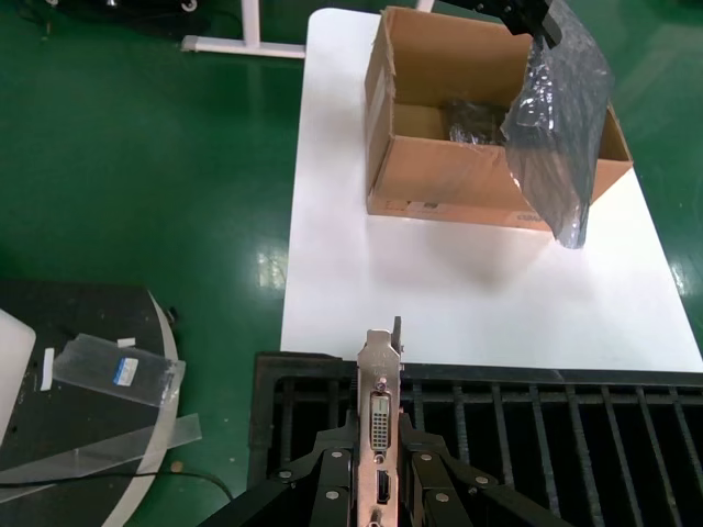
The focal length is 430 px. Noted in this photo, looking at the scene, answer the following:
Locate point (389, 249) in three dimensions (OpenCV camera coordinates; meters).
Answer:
(0.050, -0.024, 0.613)

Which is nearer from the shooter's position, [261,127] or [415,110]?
[415,110]

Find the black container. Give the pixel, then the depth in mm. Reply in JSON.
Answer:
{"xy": [550, 405], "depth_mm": 428}

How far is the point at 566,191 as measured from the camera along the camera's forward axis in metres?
0.375

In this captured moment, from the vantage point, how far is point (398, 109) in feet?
2.417

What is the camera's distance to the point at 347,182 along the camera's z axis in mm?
655

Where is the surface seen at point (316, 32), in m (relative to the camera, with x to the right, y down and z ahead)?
(-0.069, -0.437, 0.799)

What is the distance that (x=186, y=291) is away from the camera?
4.073 ft

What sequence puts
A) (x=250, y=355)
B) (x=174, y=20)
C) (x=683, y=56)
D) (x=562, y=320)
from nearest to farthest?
(x=562, y=320), (x=250, y=355), (x=174, y=20), (x=683, y=56)

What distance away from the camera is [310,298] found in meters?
0.562

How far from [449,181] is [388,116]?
11.4cm

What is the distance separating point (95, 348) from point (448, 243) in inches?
30.22

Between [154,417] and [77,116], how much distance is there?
3.718 ft

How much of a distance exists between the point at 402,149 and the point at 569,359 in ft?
1.194

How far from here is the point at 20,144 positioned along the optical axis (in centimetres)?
136.1

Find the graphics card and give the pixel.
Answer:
(378, 374)

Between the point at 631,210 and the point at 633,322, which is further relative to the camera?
the point at 631,210

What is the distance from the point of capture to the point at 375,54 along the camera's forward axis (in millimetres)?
636

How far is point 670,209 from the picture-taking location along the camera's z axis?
68.98 inches
